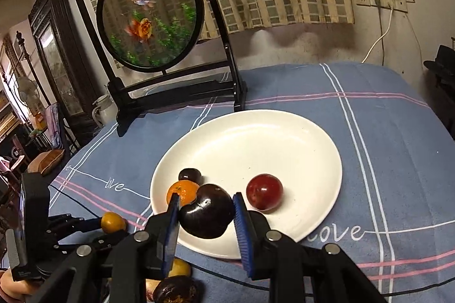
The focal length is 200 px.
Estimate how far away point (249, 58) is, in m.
0.995
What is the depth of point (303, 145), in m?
0.262
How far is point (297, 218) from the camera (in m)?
0.190
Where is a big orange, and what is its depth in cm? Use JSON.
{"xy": [186, 188], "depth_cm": 23.1}
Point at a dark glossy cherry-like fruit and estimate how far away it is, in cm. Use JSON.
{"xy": [263, 188], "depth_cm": 20.0}
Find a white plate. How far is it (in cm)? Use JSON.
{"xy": [233, 148], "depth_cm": 32.1}
